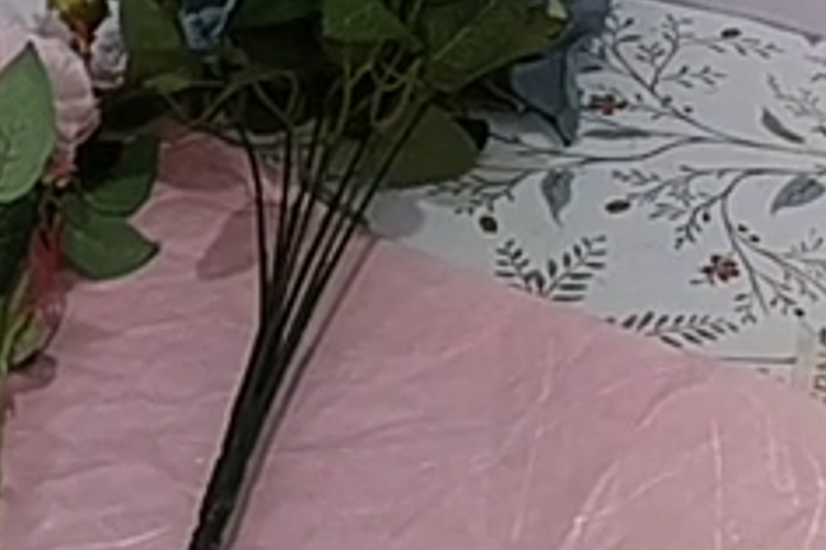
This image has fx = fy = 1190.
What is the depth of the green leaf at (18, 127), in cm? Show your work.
Physical size ≈ 4.8 cm
Edges: (1, 201), (35, 55)
Size in the image = √((35 - 1)² + (201 - 55)²) = 150 px
Depth = focal length × physical size / size in the image = 1190 × 4.8 / 150 = 38.1 cm
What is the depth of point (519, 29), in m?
0.426
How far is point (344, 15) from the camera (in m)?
0.376
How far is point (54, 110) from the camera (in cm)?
36.5
